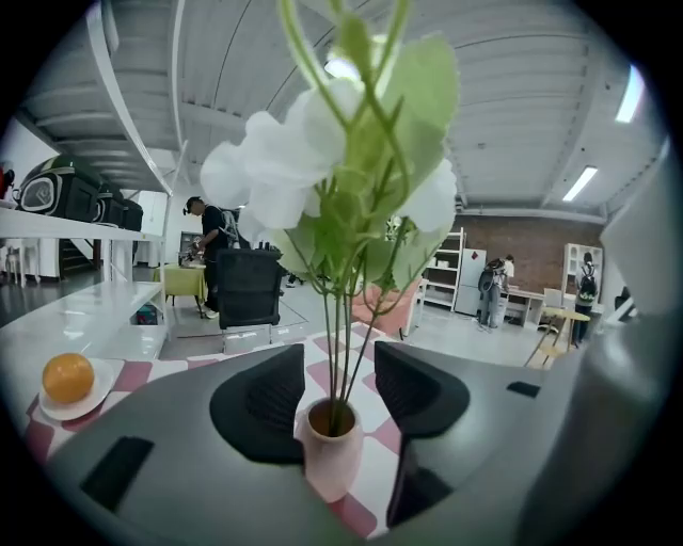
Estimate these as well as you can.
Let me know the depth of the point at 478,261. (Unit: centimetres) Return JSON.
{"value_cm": 298.6}
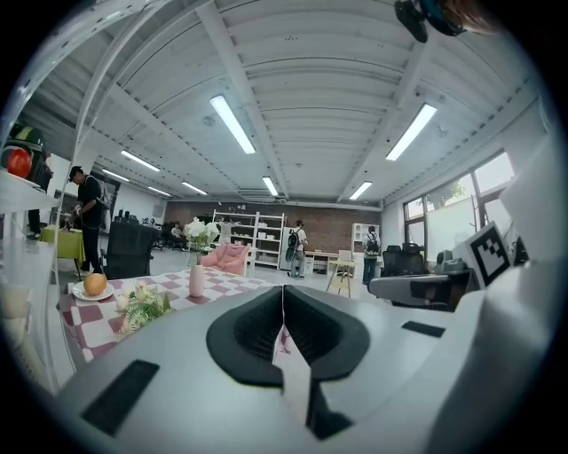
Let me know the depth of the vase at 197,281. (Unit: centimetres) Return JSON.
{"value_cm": 43.1}
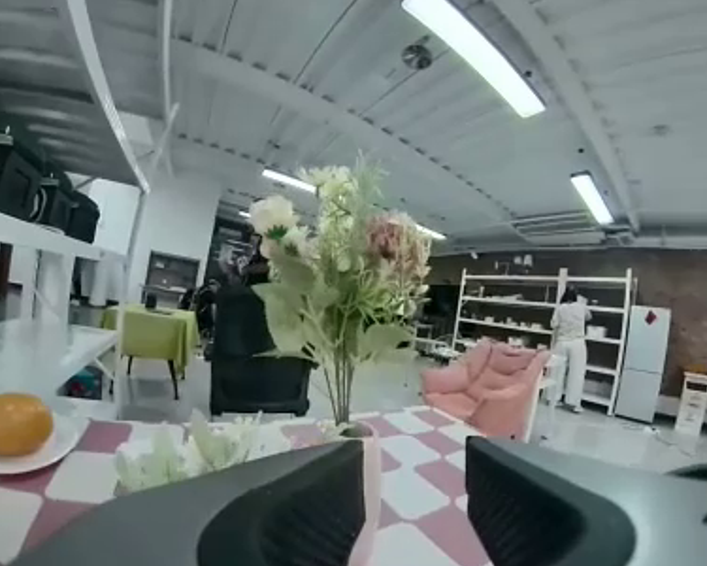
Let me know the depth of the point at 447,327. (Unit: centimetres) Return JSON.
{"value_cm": 489.2}
